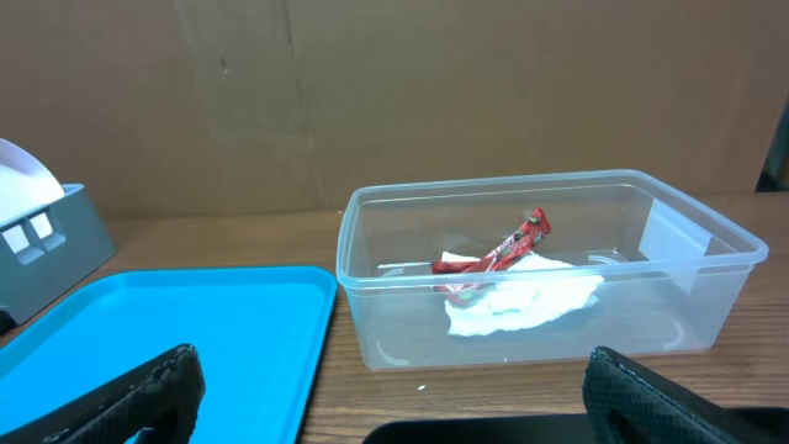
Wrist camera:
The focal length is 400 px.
**Find the real distance, not the image one, between the teal tray at (162, 333) and the tub at (371, 248). Round it.**
0.23m

**Next: overall length of the tub at (371, 248). Round it.**
0.30m

